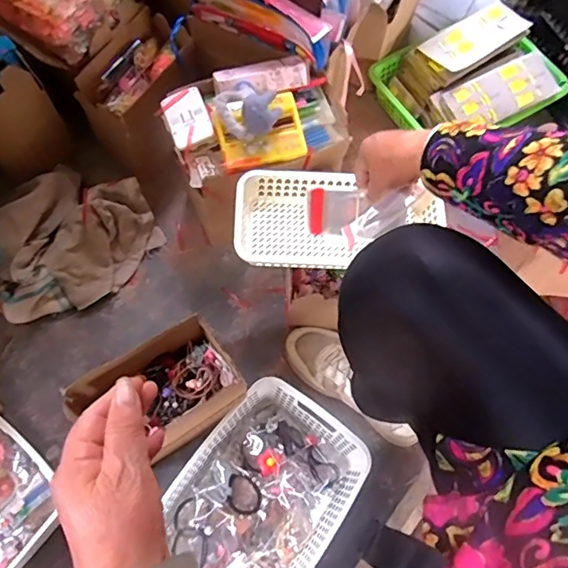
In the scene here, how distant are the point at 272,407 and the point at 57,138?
0.582m

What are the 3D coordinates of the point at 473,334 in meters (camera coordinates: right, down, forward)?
(0.143, 0.038, 0.383)

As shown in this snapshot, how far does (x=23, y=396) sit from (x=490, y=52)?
0.997 metres

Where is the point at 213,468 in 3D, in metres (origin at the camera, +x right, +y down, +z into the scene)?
(-0.100, 0.259, 0.703)

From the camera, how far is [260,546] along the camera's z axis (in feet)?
2.231

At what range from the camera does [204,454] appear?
688 mm

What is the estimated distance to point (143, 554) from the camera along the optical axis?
0.265m

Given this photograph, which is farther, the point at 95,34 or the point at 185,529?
the point at 95,34

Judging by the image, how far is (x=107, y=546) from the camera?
0.846 feet

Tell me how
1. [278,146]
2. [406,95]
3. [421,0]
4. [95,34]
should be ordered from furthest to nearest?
[421,0] > [406,95] > [95,34] > [278,146]

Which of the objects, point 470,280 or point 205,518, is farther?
point 205,518

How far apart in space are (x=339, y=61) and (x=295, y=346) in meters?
0.467

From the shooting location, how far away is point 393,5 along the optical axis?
0.875 metres

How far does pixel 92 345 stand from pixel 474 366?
619 mm

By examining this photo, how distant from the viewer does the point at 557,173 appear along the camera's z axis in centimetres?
37.1

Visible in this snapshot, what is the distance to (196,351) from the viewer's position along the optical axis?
70.8cm

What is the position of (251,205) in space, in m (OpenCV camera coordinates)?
(-0.045, -0.108, 0.687)

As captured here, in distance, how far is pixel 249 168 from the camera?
662 mm

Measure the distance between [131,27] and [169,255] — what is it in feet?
1.257

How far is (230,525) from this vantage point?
679mm

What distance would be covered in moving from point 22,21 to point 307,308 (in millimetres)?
625

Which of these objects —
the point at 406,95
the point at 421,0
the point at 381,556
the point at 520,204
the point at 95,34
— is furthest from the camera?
the point at 421,0

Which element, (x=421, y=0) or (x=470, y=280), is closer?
(x=470, y=280)
